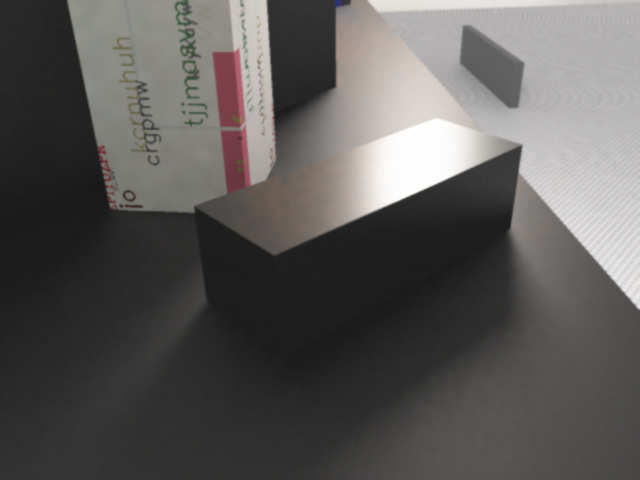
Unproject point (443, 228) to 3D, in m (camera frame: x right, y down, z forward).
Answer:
(0.052, -0.005, 0.266)

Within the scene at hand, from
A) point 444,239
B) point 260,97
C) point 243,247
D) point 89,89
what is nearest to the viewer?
point 243,247

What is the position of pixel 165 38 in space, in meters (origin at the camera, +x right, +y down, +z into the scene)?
(-0.069, -0.090, 0.284)

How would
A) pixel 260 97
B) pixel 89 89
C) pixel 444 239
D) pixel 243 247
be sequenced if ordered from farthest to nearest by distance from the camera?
pixel 260 97 > pixel 89 89 > pixel 444 239 > pixel 243 247

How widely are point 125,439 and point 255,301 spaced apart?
62mm

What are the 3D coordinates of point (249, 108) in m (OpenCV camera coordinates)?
(-0.035, -0.065, 0.315)

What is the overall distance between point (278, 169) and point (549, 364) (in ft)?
0.670

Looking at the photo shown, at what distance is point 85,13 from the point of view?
0.283 m

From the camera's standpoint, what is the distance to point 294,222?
0.224 m

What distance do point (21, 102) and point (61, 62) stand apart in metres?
0.030

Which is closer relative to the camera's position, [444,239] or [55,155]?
[444,239]

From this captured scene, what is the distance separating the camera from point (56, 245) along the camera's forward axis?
0.301 metres

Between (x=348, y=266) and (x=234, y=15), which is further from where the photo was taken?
(x=234, y=15)

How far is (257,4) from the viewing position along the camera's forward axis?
0.322 metres

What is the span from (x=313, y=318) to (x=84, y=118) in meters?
0.197

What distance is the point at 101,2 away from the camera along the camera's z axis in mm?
280

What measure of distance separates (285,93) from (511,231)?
0.230 m

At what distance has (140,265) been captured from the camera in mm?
284

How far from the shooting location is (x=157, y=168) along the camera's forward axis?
31.7 cm

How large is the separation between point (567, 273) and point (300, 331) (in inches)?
4.79

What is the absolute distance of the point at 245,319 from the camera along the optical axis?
0.778 feet

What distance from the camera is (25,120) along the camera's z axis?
0.322 meters

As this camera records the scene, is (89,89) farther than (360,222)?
Yes
